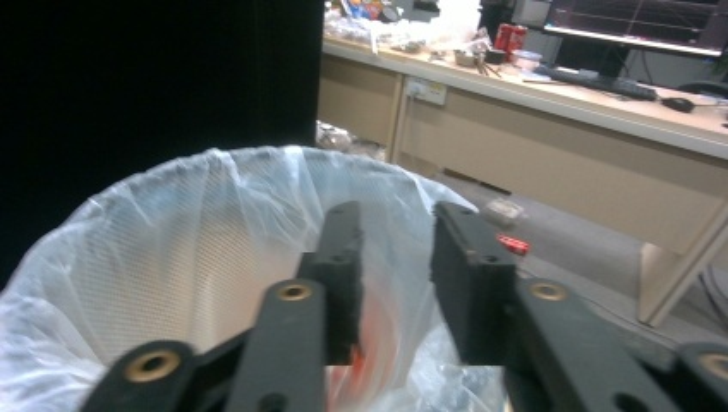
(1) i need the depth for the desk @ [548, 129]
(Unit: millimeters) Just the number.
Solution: 1344
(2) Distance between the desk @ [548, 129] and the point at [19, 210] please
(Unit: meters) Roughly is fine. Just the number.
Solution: 1.54
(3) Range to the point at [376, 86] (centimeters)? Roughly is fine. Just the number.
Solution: 163
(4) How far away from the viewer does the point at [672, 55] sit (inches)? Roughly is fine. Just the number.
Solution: 55
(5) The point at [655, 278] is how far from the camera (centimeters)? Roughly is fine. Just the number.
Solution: 147
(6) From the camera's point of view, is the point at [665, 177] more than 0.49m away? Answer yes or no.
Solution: yes
